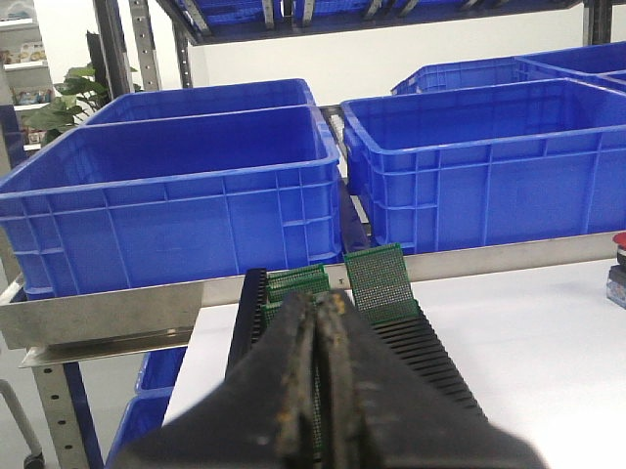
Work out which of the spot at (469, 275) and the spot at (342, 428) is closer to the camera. spot at (342, 428)
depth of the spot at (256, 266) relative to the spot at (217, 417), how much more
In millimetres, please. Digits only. 564
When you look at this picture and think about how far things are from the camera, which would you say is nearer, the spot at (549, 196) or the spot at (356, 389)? spot at (356, 389)
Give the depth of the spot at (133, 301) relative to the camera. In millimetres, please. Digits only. 618
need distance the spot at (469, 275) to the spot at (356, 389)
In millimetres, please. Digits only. 609
